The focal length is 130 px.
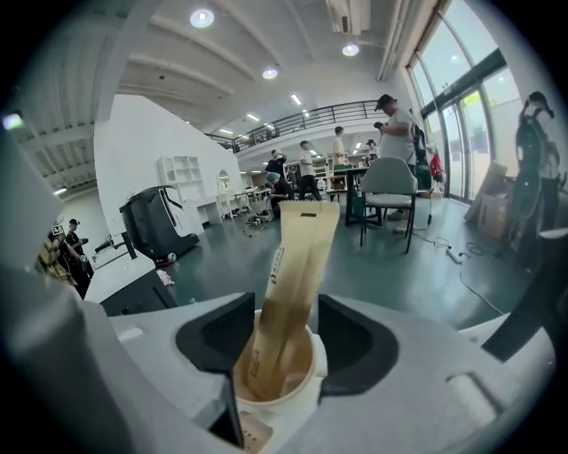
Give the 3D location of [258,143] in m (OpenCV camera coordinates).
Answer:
(-1.307, -4.179, 5.800)

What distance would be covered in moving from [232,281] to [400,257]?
57.19 inches

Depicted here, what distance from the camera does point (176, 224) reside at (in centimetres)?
161.3

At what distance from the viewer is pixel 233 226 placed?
111.99 inches

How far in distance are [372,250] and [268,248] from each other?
110.2 centimetres

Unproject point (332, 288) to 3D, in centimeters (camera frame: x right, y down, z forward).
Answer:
(31.0, 39.7, 81.9)

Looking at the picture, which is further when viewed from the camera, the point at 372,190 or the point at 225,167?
the point at 225,167

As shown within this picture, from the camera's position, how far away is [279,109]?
592.1 cm

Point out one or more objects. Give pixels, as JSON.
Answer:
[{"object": "toothbrush packet", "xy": [293, 284]}, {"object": "cup", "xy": [317, 364]}]

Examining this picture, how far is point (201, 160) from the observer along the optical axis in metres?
3.092

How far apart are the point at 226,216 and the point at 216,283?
10.652ft

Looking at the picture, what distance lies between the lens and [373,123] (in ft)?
11.990

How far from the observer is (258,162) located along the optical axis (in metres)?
6.740

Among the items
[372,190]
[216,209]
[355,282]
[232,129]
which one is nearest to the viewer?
[355,282]

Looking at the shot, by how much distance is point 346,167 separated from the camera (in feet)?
5.125

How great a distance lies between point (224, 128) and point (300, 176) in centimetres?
661.9

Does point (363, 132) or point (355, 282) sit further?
point (363, 132)

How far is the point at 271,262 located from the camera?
125.3cm
